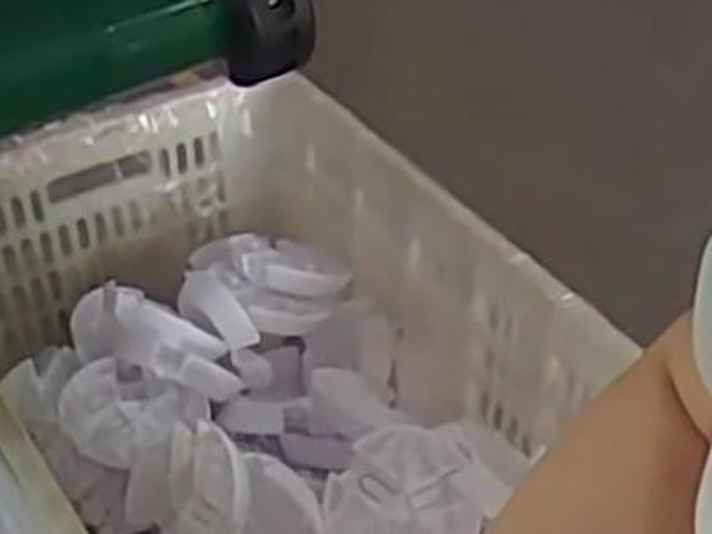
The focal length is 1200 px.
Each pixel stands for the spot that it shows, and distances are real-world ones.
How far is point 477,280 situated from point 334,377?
128mm

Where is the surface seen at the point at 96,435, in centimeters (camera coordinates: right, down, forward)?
(-18.0, 11.7, 82.7)

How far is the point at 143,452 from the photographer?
0.81 meters

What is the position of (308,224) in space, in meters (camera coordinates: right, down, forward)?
(-0.041, -0.037, 1.039)

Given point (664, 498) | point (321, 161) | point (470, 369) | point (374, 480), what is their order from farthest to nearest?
point (321, 161) → point (470, 369) → point (374, 480) → point (664, 498)

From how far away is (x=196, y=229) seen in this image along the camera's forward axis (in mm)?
1054

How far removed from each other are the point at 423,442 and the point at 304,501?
3.50 inches

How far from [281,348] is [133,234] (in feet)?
0.53

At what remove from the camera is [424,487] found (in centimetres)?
78.5

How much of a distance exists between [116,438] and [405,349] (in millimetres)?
241

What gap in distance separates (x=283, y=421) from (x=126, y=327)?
0.13m

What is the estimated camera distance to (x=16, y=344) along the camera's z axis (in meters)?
1.01

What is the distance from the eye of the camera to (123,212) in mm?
1006

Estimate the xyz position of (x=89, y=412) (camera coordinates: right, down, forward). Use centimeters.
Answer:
(-18.7, 10.3, 83.8)

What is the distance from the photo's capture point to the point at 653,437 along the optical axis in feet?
1.38

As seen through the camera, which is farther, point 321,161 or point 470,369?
point 321,161

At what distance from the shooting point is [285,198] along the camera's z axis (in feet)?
3.35

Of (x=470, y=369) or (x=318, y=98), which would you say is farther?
(x=318, y=98)

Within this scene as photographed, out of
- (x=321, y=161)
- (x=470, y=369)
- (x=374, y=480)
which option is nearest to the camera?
(x=374, y=480)

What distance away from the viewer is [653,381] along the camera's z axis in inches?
17.24

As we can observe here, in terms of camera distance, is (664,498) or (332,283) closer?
(664,498)

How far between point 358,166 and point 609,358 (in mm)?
272

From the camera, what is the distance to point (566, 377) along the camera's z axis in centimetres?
80.0
